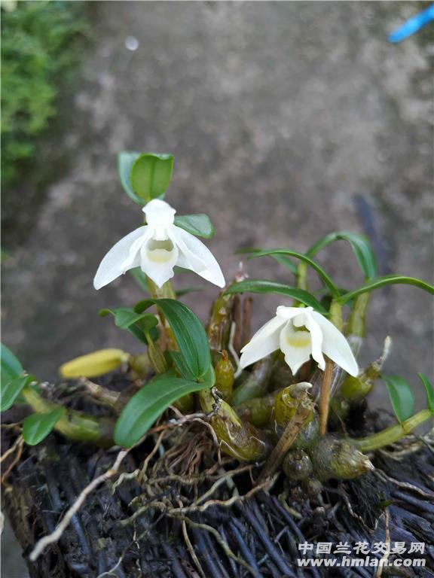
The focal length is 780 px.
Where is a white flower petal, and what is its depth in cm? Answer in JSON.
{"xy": [336, 345], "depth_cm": 21.2}
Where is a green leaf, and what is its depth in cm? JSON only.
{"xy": [278, 290], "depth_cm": 22.1}
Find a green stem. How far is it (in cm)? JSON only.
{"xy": [74, 421], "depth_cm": 23.4}
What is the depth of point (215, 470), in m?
0.222
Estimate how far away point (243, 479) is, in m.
0.226
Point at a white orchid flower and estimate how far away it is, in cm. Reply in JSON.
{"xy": [158, 251], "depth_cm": 21.2}
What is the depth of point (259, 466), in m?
0.224
